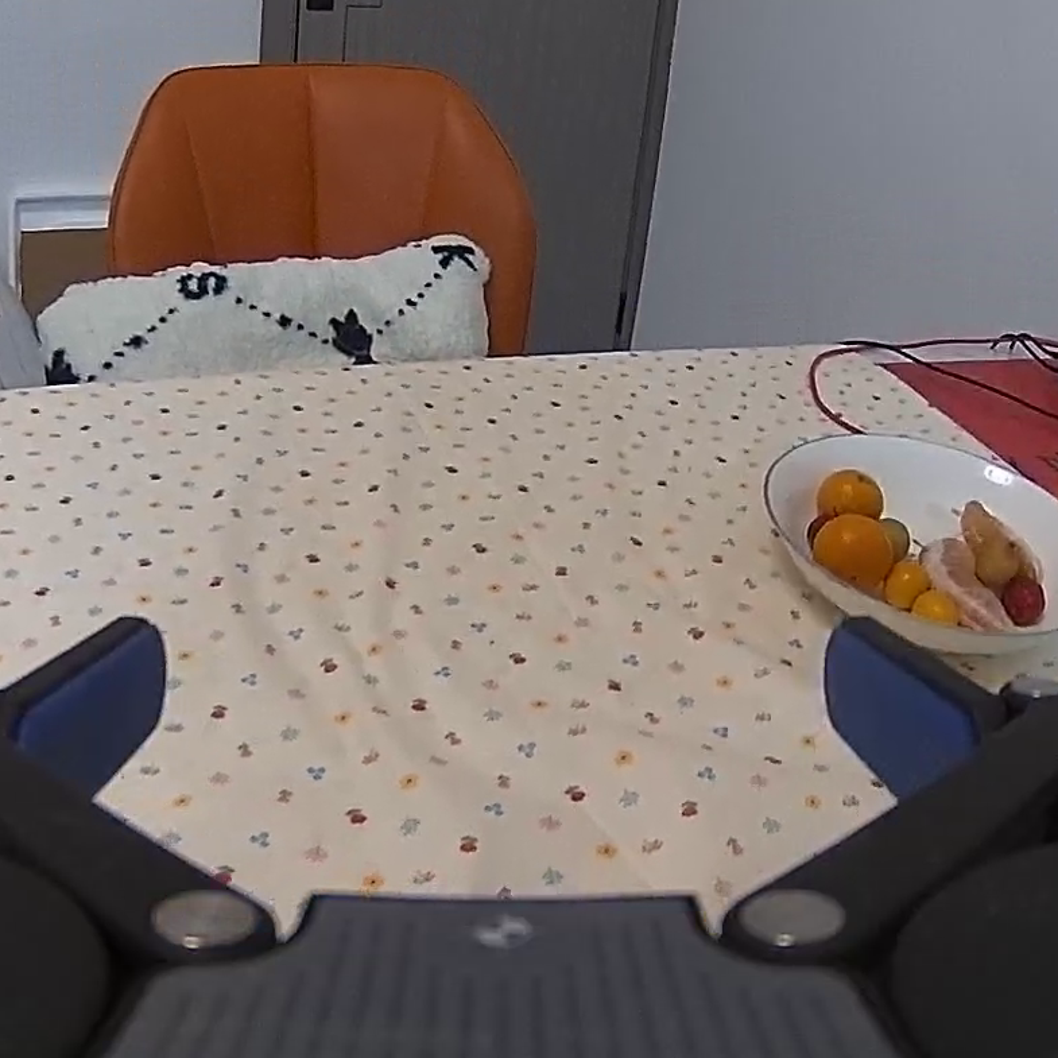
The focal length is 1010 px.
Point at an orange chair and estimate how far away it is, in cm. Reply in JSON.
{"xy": [318, 190], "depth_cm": 110.6}
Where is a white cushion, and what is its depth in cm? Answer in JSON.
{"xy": [264, 325], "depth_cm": 95.7}
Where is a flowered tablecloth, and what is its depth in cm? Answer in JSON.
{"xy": [406, 568], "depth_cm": 49.9}
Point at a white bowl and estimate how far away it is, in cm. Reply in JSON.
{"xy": [1046, 514], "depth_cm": 53.6}
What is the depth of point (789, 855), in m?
0.335
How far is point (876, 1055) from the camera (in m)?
0.045
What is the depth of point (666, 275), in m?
2.194
